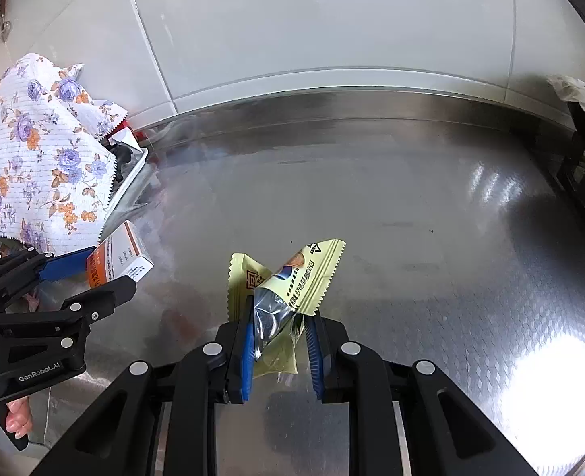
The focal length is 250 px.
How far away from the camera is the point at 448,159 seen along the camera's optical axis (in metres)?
0.262

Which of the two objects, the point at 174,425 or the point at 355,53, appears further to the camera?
the point at 355,53

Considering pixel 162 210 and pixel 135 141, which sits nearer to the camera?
pixel 162 210

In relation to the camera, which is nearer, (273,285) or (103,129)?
(273,285)

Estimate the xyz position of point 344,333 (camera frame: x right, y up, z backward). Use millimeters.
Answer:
(20, -37, -90)

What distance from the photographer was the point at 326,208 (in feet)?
0.780

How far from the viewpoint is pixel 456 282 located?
6.63 inches

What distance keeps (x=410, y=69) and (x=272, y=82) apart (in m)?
0.211

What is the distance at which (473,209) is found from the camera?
0.686ft

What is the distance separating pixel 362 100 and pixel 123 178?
392 millimetres

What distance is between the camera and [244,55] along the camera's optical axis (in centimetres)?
28.2

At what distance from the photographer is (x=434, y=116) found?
0.320 metres

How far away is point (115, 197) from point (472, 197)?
1.512ft

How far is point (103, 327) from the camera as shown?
7.31 inches

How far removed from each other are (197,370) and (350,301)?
0.134 m

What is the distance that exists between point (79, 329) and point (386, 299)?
0.652 feet

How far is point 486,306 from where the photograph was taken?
14.9cm

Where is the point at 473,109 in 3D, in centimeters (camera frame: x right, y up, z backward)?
(31.0, 21.7, -29.4)

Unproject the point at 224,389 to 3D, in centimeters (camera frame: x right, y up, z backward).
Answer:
(-2.0, -4.5, -6.2)

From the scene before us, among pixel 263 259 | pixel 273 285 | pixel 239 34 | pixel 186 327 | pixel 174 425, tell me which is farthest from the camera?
pixel 239 34

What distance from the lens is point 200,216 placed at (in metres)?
0.259

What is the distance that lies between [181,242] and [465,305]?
0.270 meters

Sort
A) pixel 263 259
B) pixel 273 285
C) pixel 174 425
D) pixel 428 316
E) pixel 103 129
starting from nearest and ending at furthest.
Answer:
1. pixel 174 425
2. pixel 273 285
3. pixel 428 316
4. pixel 263 259
5. pixel 103 129
